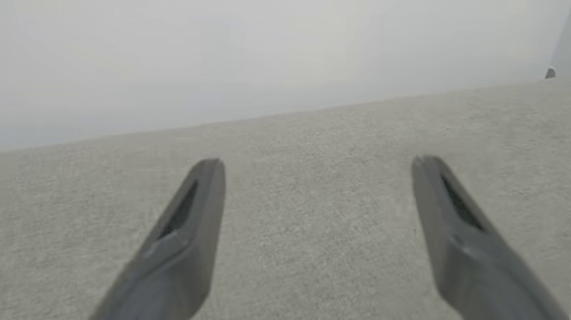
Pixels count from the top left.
* **depth at the spot at pixel (208, 64):** 505 millimeters
* **nearer the camera, the spot at pixel (404, 61) or the spot at pixel (330, 166):** the spot at pixel (330, 166)
* **camera range to the spot at pixel (423, 290):** 229 millimeters
* **the spot at pixel (131, 208) depth (from camera):** 285 millimeters
* **the spot at pixel (562, 218) camera distance:** 269 millimeters
* **the spot at pixel (10, 315) camera depth:** 226 millimeters
* **the spot at pixel (562, 218)–the spot at pixel (208, 64) distance:** 365 millimeters
